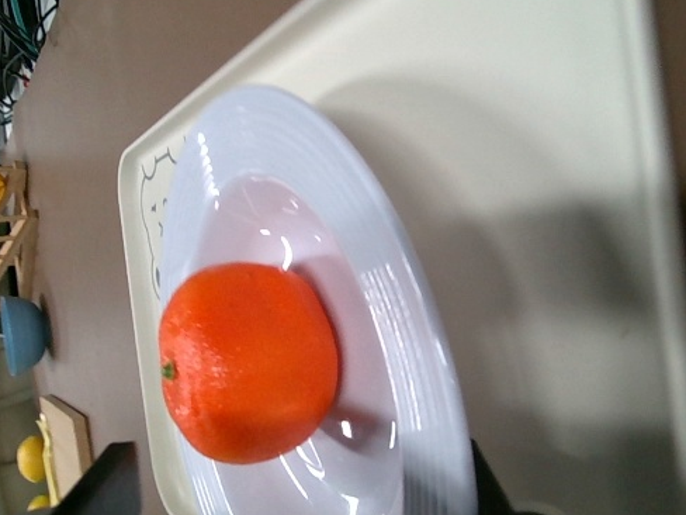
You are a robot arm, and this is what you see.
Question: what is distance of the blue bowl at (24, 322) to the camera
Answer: Estimated at 87.5cm.

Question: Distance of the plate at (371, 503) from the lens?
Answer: That's 18.7cm.

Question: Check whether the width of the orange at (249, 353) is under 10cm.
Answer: yes

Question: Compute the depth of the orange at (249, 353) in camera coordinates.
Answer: Its depth is about 17.1cm.

